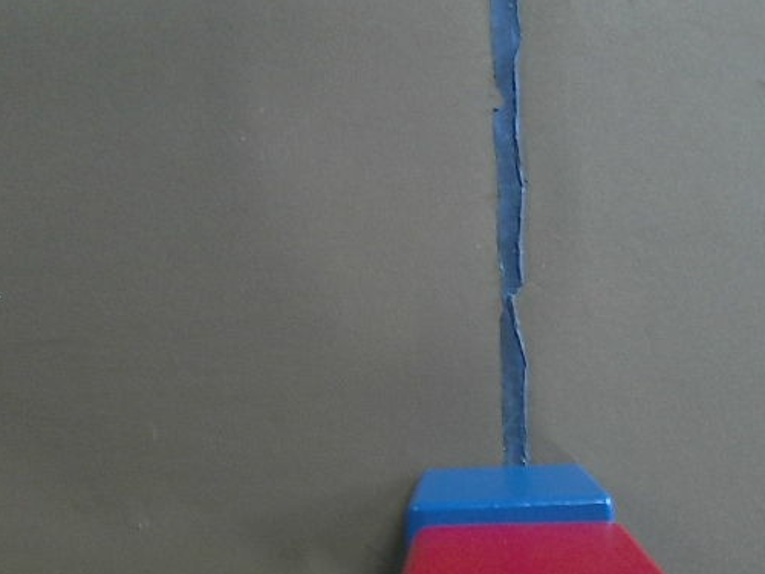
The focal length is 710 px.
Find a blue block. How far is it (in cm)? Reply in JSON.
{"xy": [536, 493], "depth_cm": 18.0}
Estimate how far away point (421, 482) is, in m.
0.199
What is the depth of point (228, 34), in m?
0.215
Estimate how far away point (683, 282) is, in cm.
22.0
